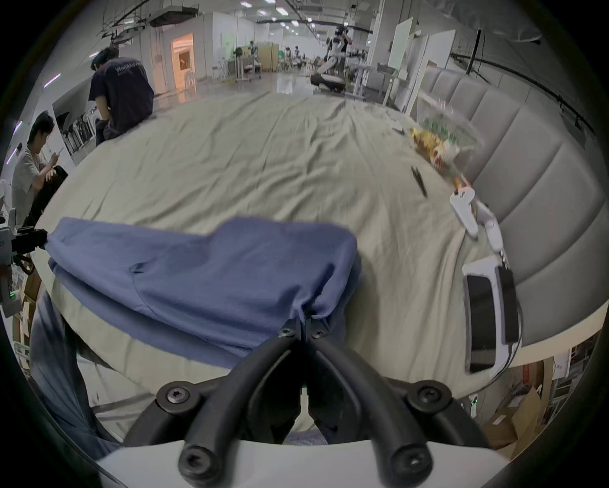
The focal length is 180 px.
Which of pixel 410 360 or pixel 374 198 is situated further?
pixel 374 198

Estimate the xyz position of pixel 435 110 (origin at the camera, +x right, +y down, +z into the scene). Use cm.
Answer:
(32.0, -32.8, 28.1)

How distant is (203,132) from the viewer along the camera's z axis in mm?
389

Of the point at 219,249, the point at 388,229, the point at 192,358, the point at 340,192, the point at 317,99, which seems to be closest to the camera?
the point at 192,358

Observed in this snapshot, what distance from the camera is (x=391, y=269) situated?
0.707 ft

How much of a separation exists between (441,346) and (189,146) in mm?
614

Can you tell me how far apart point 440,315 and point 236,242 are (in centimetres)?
28.4

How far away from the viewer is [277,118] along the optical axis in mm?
449

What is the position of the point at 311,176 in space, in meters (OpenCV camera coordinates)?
(0.011, -0.116, 0.298)

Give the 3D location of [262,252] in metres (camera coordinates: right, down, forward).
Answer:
(-0.048, 0.010, 0.204)

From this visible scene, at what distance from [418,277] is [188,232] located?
323 millimetres

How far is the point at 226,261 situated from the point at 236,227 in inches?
1.95

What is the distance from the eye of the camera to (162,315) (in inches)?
6.05

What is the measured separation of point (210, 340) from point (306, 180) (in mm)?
269

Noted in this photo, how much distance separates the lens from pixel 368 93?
10.486 ft

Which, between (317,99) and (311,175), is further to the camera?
(317,99)

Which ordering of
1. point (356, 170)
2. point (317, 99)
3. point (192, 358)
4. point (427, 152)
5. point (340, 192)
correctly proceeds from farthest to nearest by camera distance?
point (317, 99) → point (427, 152) → point (356, 170) → point (340, 192) → point (192, 358)

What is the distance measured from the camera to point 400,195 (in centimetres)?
29.9

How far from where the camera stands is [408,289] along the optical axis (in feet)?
0.660

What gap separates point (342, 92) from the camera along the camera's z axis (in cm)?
272.3

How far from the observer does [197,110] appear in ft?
1.724

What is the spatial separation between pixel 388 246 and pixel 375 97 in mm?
4716
